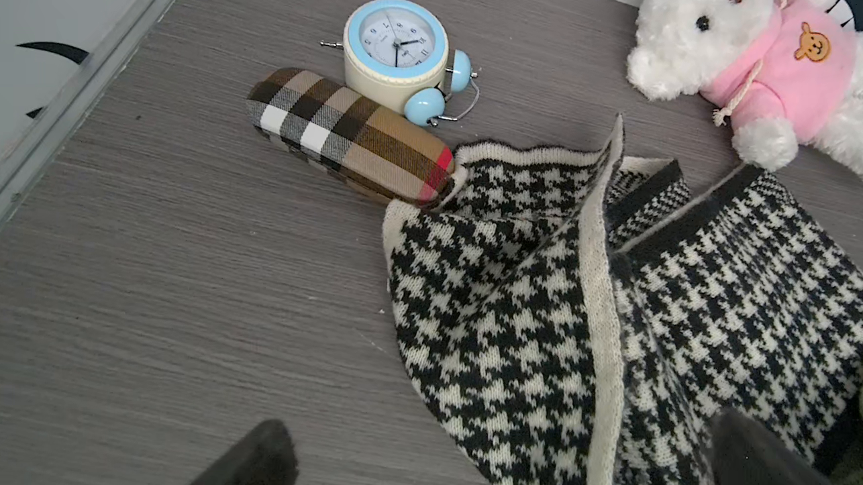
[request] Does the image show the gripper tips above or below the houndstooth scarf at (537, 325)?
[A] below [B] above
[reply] [A] below
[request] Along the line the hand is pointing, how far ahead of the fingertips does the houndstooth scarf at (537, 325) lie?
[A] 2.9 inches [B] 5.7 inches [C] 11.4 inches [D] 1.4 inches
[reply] [B] 5.7 inches
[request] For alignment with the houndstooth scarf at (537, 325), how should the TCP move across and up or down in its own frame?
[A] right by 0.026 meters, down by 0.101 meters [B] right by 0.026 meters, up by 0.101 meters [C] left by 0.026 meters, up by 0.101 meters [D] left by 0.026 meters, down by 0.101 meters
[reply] [A] right by 0.026 meters, down by 0.101 meters
